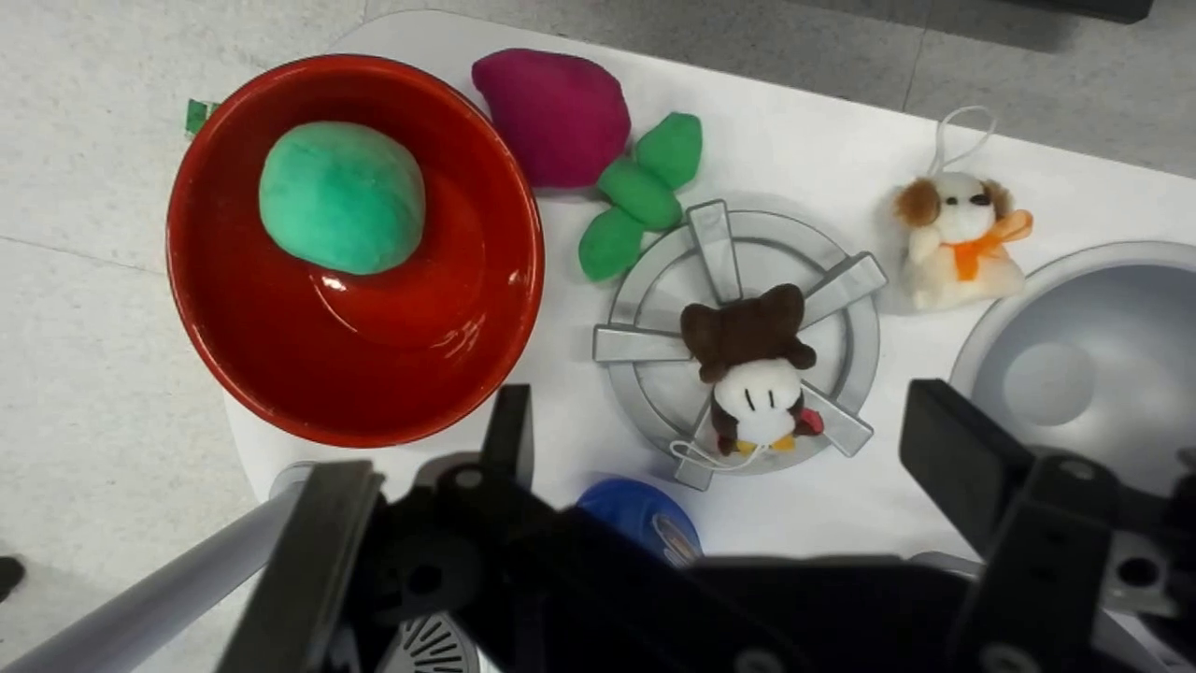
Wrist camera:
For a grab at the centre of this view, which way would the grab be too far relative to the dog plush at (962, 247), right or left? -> left
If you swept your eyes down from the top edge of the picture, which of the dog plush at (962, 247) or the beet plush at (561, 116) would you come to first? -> the beet plush
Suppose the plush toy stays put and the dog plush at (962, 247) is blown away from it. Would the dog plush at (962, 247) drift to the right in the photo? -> yes
